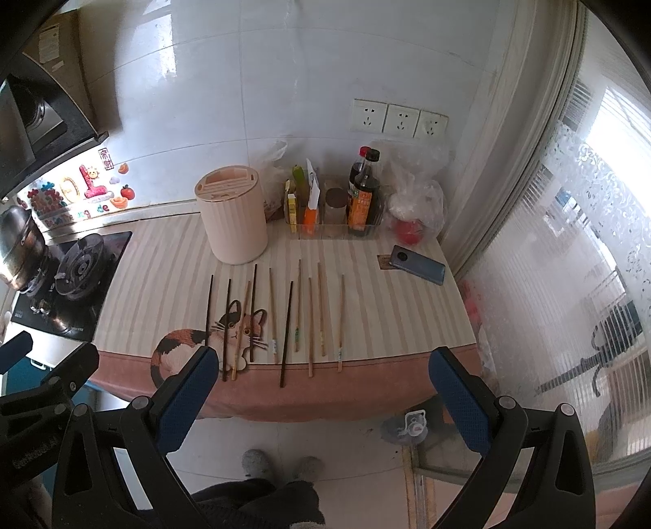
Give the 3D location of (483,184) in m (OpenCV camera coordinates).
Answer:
(0.431, -0.252, 0.548)

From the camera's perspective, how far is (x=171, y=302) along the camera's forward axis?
1.760 feet

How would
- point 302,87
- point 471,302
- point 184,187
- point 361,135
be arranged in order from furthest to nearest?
1. point 471,302
2. point 184,187
3. point 361,135
4. point 302,87

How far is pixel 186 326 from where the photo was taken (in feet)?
1.667

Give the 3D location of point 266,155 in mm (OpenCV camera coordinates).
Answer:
(-149, -313, 580)

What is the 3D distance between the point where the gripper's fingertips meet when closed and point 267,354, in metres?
0.402

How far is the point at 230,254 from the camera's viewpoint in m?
0.583

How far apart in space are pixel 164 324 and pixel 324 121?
25.06 inches

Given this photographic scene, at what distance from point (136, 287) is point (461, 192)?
3.127ft

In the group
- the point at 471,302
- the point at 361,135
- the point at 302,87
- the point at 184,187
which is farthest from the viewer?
the point at 471,302

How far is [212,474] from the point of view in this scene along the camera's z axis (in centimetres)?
85.4

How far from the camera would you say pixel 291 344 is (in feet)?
1.674

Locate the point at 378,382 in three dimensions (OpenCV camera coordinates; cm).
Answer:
(11.0, 21.7, 47.5)

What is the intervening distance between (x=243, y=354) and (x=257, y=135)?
20.97 inches

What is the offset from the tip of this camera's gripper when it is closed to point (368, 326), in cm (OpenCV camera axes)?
(9.6, 7.5, 41.9)

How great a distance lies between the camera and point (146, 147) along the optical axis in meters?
0.507

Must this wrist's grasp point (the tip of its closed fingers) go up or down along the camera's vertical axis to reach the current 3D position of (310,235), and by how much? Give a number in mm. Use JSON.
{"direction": "up", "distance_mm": 147}

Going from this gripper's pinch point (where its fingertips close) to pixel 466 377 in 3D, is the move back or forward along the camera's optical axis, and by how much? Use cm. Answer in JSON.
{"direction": "back", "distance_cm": 4.6}

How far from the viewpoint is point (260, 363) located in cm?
47.9

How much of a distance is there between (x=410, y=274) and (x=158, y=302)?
0.665 metres

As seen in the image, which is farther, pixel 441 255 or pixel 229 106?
pixel 441 255

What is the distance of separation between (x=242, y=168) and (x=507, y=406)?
611 millimetres

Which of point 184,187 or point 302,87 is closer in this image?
point 302,87

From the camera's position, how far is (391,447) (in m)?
1.028

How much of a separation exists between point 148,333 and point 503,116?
3.280 feet

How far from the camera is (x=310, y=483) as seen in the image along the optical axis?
0.798 m
